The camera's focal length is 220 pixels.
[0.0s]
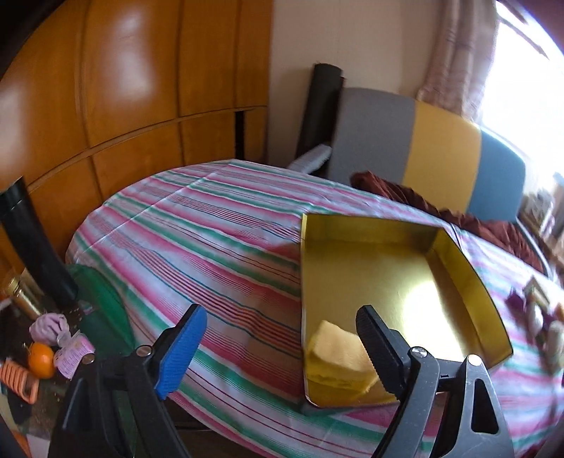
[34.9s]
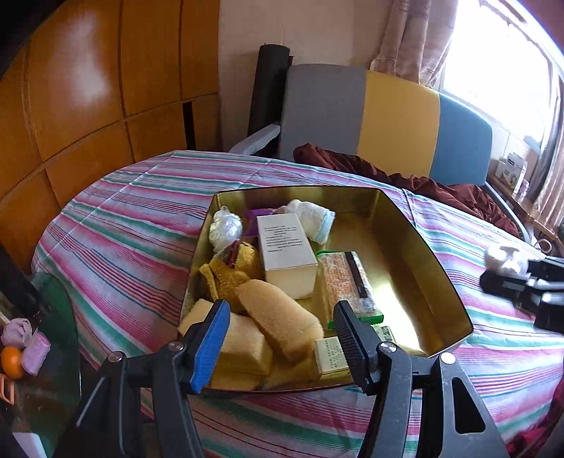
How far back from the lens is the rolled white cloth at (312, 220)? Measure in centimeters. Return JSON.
{"answer_cm": 28.8}
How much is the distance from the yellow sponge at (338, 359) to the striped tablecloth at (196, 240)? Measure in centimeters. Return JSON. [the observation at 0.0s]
{"answer_cm": 29.6}
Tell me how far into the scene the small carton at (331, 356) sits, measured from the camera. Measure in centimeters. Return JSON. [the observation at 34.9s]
{"answer_cm": 14.8}
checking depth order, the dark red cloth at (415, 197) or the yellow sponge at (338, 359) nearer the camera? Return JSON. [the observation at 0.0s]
{"answer": "yellow sponge"}
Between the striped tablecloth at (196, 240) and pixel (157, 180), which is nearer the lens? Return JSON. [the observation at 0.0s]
{"answer": "striped tablecloth at (196, 240)"}
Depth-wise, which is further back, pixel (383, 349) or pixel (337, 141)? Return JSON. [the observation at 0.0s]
{"answer": "pixel (337, 141)"}
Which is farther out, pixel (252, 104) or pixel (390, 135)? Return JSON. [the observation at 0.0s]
{"answer": "pixel (252, 104)"}
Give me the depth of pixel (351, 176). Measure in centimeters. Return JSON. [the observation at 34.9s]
{"answer_cm": 48.4}
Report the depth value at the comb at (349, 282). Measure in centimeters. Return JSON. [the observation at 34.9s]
{"answer_cm": 22.4}
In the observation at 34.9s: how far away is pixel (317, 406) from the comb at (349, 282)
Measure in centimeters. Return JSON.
{"answer_cm": 13.2}
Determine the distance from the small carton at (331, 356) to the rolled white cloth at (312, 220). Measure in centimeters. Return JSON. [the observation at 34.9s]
{"answer_cm": 18.4}
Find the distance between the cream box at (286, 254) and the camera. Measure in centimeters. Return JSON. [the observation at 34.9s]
{"answer_cm": 21.1}
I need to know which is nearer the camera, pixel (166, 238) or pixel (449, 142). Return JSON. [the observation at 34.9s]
{"answer": "pixel (166, 238)"}
